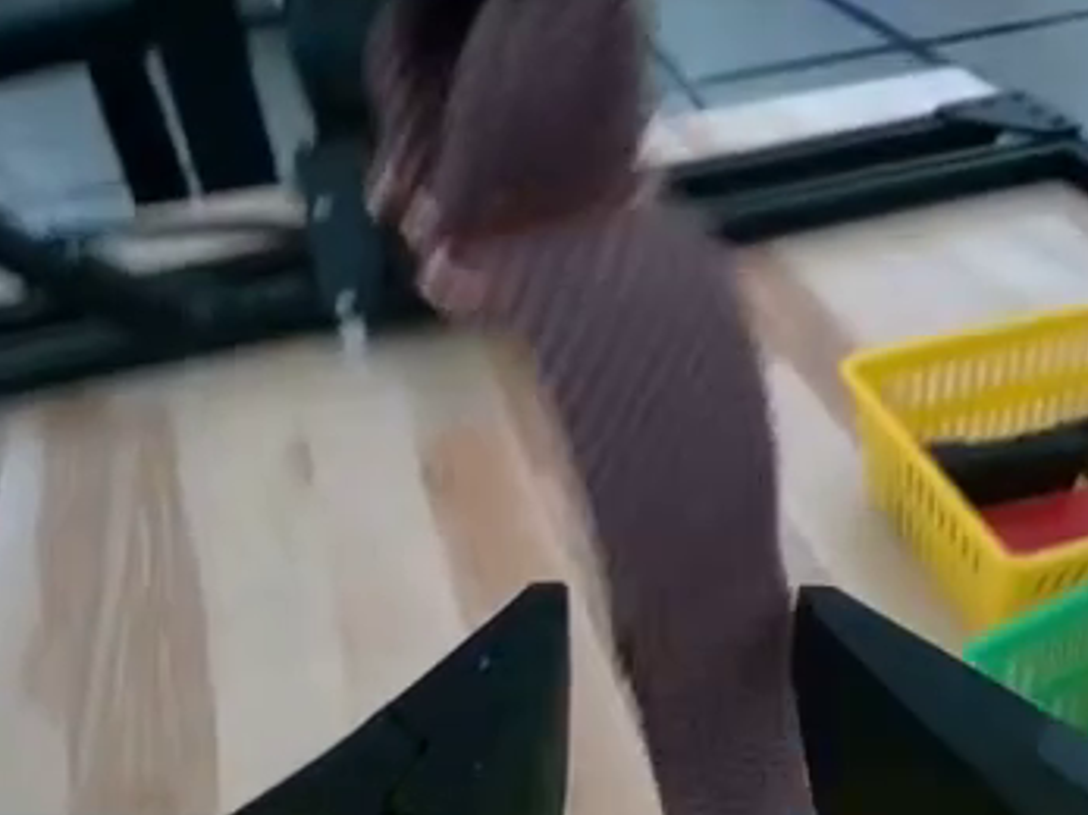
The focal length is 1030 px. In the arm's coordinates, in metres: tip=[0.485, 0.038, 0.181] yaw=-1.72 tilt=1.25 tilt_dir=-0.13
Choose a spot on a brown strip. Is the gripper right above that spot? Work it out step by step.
Brown strip: pixel (634, 383)
Where the gripper would land: (684, 627)
Offset right in the image ~ -0.004 m
Offset up in the image ~ 0.006 m
Image right, in the arm's axes = (cos(yaw), sin(yaw)) = (cos(-1.72), sin(-1.72)) = (-0.149, -0.989)
Image up, in the arm's axes = (-sin(yaw), cos(yaw)) = (0.989, -0.149)
Move = offset right * image right + offset up * image up = -0.004 * (-0.149, -0.989) + 0.006 * (0.989, -0.149) = (0.007, 0.003) m
Goal = tip + move = (0.485, 0.038) + (0.007, 0.003) = (0.492, 0.041) m
Distance to move = sqrt(0.007**2 + 0.003**2) = 0.008 m
Lined up (within 0.02 m)? 0.008 < 0.02, so yes
